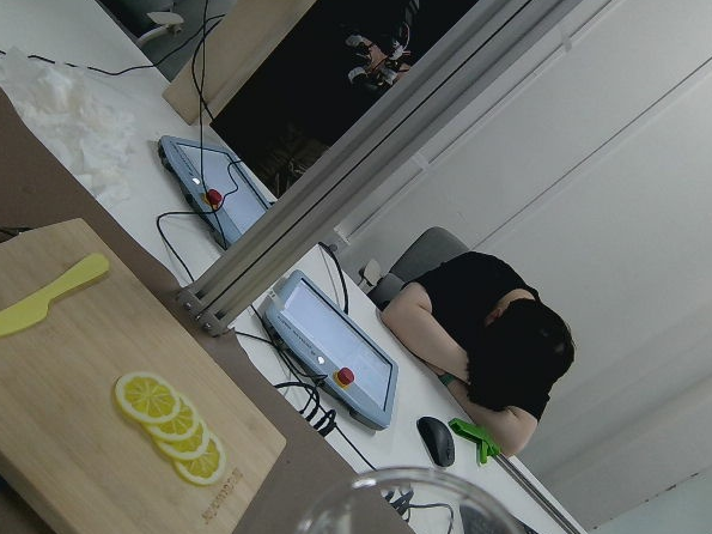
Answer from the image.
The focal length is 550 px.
Taking depth into account, what's the distance between the surface at (701, 402) and the surface at (72, 292), in meters?

About 2.31 m apart.

How far into the scene is the surface at (701, 402), counting from the camera, in meters?

It's 2.11 m away.

Where along the depth axis is the surface at (444, 231), counting from the camera, in meters?

The depth is 1.94 m.

Give the depth of the surface at (500, 202) relative to the camera. (in meters)

The camera is 2.42 m from the surface at (500, 202).

What's the extra depth of the surface at (689, 302) beyond the surface at (267, 533), in meters?

Around 1.85 m deeper.

What's the depth to the surface at (72, 292), in meters?

Approximately 0.51 m.

